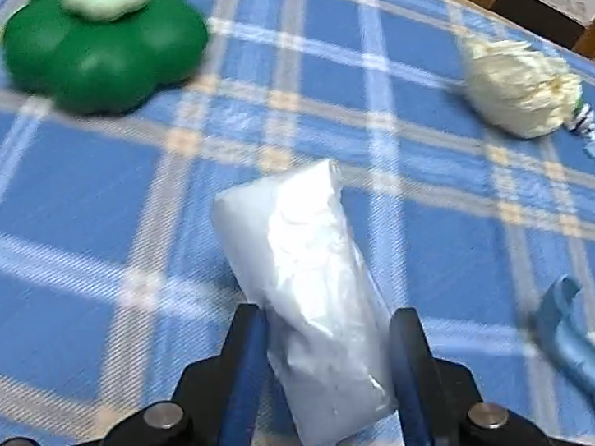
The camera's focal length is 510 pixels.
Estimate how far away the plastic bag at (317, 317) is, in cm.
13.1
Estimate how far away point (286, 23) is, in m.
0.268
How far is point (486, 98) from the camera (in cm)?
25.2
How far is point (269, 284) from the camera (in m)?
0.122
